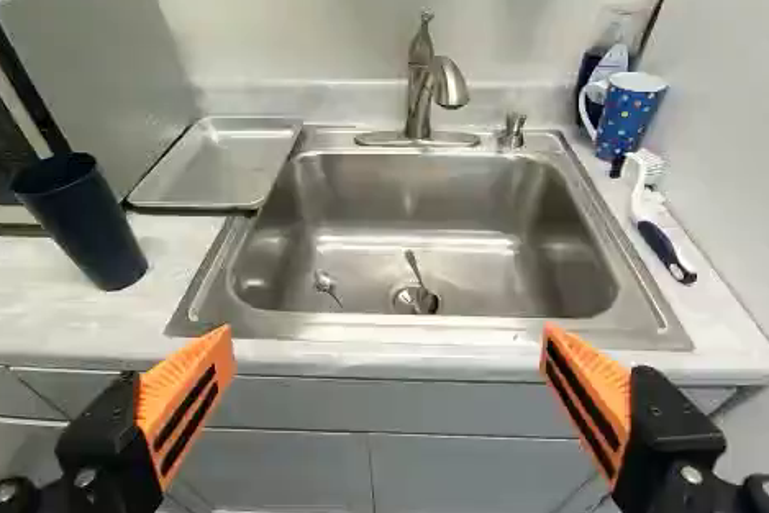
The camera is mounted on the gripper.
**Taking the camera as the origin, where is the dark blue cup? Express it as x, y, z in cm along x right, y down, z forward.**
-34.2, -2.6, 44.6

**Using a camera-centered coordinate system with x right, y down, z forward, where is the patterned mug, in cm?**
41.8, -21.8, 66.1

